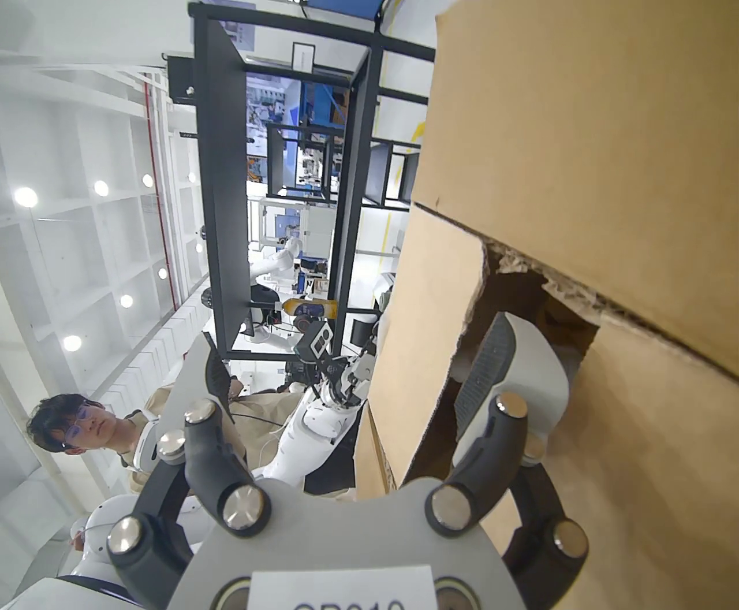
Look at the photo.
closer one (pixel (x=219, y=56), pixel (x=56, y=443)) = pixel (x=219, y=56)
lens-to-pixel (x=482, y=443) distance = 2.6 in
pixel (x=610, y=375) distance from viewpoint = 3.2 in
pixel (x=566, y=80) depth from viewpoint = 3.7 in
